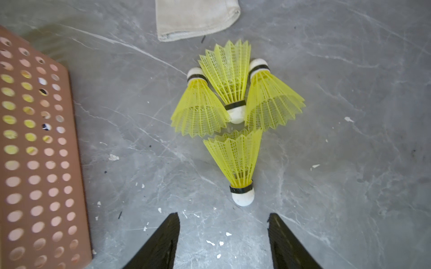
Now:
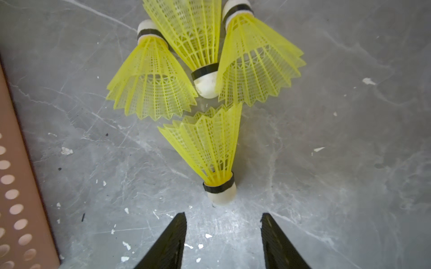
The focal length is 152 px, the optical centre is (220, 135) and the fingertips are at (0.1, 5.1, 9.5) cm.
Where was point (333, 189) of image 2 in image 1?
[327, 197]
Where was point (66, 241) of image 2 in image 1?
[100, 237]
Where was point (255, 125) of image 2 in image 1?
[268, 145]
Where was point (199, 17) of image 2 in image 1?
[237, 72]
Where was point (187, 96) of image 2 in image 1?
[219, 121]
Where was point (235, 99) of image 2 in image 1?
[254, 125]
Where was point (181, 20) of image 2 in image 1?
[226, 73]
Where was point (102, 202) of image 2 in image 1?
[139, 202]
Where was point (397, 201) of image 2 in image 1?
[375, 208]
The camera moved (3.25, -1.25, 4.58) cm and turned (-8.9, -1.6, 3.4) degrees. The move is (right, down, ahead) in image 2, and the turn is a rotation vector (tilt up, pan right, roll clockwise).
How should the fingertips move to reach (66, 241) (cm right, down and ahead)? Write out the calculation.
In image 1: (100, 237)
Lens distortion: small
Corrected for the turn = (100, 237) rotated by (8.9, 1.6, -3.4) degrees = (121, 210)
Shift in x = 121 - 66 = 55 px
Pixels from centre = 121 - 220 = -99 px
Depth = (focal length × move right - pixels from centre × move ahead) / shift = (152 × 3.25 - (-99) × 4.58) / 55 = (494 - (-453.42)) / 55 = 947.42 / 55 = 17.2 cm
Right of the camera ≈ -17.6 cm
Down from the camera ≈ 11.2 cm
From the fingertips = (right, down, depth) - fingertips = (-17.6, 11.2, 17.2) - (0.1, 5.1, 9.5) = (-17.7, 6.1, 7.7) cm
Would closing now pinch that exact spot? no
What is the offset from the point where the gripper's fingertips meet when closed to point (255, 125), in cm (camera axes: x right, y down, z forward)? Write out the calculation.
In image 1: (268, 145)
Lens distortion: small
Corrected for the turn = (268, 145) rotated by (8.9, 1.6, -3.4) degrees = (273, 118)
Shift in x = 273 - 255 = 18 px
Pixels from centre = 273 - 220 = 53 px
Depth = (focal length × move right - pixels from centre × move ahead) / shift = (152 × 3.25 - 53 × 4.58) / 18 = (494 - 242.74) / 18 = 251.26 / 18 = 14.0 cm
Right of the camera = (x - centre x) × depth / focal length = (255 - 220) × 14.0 / 152 = 3.2 cm
Down from the camera = (y - centre y) × depth / focal length = (125 - 135) × 14.0 / 152 = -0.9 cm
From the fingertips = (right, down, depth) - fingertips = (3.2, -0.9, 14.0) - (0.1, 5.1, 9.5) = (3.1, -6.0, 4.5) cm
Would closing now pinch that exact spot? no
